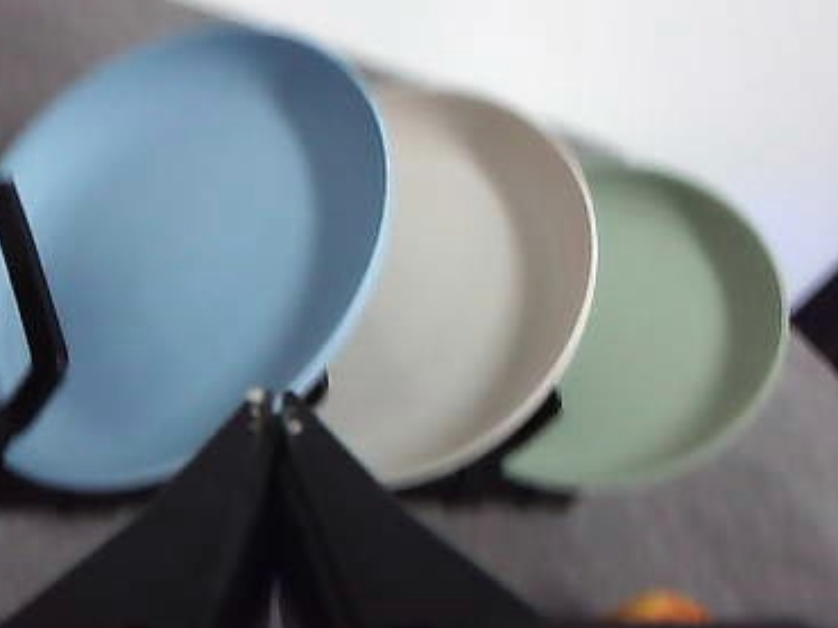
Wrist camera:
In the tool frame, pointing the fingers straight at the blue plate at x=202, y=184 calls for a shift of 3 centimetres left and 7 centimetres down.
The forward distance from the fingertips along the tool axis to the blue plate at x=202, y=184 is 30 centimetres.
